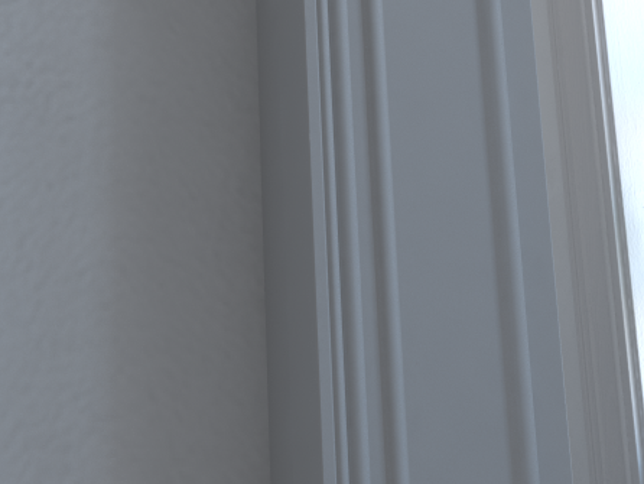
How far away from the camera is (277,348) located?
0.49 metres

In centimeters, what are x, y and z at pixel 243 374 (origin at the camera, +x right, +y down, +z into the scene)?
(-3, 5, 49)

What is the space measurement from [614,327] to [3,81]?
2.70 m

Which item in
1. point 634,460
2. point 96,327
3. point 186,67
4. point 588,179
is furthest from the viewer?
point 588,179

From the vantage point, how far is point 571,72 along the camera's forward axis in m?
3.25

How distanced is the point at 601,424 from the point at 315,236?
8.98 ft

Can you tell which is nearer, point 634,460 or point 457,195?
point 457,195

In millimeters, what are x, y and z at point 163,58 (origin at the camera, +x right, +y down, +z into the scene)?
(-63, -74, 508)

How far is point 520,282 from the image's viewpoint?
0.49 m

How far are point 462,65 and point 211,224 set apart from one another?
12cm

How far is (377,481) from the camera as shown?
456 millimetres

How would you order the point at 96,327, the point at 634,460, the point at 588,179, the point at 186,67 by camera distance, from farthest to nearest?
the point at 588,179 → the point at 634,460 → the point at 186,67 → the point at 96,327

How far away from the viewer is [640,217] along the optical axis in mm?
3091

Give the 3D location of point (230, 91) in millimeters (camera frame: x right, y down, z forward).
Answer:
(-37, -61, 516)

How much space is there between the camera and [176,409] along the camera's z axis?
18.9 inches

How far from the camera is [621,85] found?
315 centimetres

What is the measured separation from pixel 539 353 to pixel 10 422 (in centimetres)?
20

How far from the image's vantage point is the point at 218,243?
500 millimetres

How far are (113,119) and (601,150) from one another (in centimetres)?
274

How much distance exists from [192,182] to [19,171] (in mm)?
69

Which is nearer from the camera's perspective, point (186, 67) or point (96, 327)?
point (96, 327)

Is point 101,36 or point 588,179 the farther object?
point 588,179

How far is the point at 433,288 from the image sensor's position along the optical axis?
481mm
